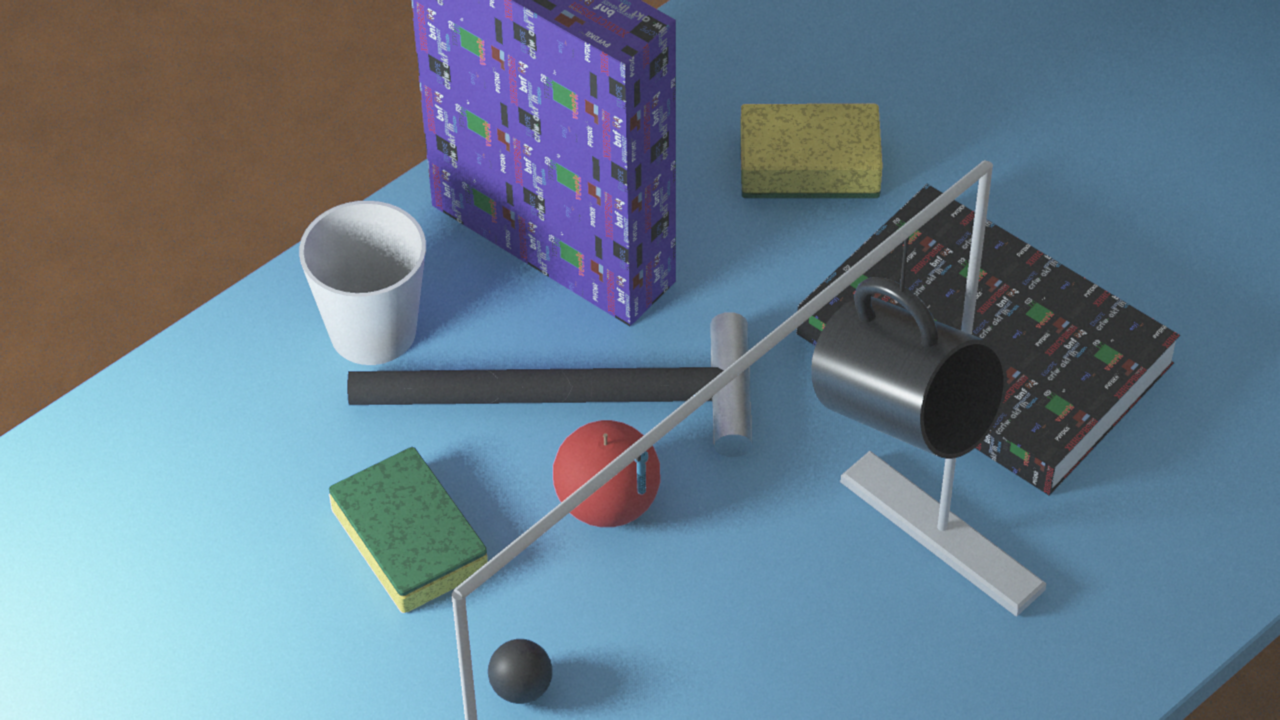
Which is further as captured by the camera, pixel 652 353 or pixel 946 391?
pixel 652 353

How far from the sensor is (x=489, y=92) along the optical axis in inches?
80.60

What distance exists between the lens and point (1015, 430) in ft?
6.650

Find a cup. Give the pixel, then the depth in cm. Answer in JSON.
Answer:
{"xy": [366, 264], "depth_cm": 212.1}

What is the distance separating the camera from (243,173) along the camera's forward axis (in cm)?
306.5

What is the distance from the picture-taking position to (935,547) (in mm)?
1994

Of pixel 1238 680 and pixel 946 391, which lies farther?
pixel 1238 680

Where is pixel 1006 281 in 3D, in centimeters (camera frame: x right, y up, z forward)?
(26.5, 5.7, 211.1)

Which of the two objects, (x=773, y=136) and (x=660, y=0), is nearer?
(x=773, y=136)

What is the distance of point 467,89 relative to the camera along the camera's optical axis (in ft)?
6.770

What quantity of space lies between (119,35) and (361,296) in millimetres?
1261

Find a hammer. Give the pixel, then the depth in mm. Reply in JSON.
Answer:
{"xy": [583, 386], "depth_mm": 2067}

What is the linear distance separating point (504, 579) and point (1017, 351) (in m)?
0.400

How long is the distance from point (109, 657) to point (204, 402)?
22.0cm

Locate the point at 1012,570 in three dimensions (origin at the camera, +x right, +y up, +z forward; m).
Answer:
(0.252, -0.142, 1.979)

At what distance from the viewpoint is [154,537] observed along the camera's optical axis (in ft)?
6.619

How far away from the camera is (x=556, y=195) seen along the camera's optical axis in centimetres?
207.8

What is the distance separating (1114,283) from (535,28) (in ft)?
1.609

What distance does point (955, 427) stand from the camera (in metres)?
1.783
